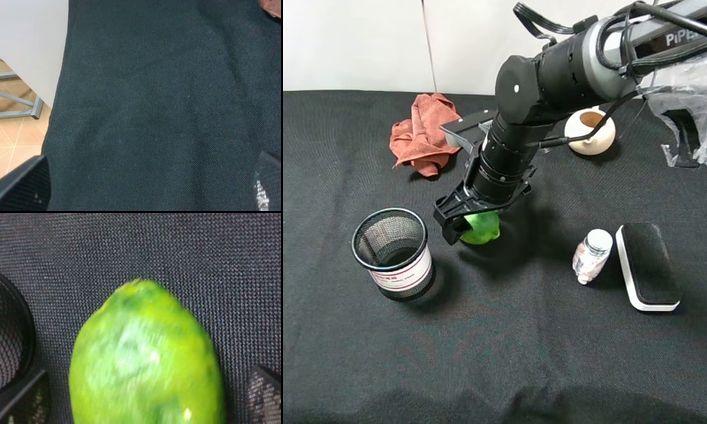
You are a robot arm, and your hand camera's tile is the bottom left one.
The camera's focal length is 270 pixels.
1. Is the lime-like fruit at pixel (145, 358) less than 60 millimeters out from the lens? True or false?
false
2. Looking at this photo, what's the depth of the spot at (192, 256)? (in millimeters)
I'd estimate 132 millimeters.
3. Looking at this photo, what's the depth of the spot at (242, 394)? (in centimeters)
Around 13.8 centimeters.
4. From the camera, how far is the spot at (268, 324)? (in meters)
Close to 0.130 meters.
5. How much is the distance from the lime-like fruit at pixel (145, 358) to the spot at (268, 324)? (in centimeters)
About 7.2 centimeters, straight-line.
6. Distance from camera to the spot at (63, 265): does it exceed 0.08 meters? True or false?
true
